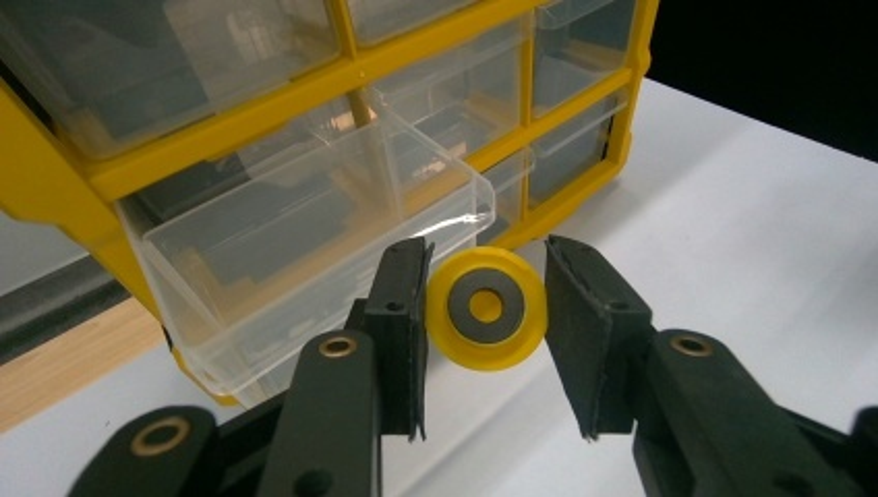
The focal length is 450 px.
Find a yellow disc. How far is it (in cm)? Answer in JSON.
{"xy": [479, 357], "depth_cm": 9.5}
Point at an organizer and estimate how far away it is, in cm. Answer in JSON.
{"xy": [266, 135], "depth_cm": 20.6}
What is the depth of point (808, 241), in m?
0.378
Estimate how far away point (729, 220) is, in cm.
40.2
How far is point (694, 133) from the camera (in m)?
0.491
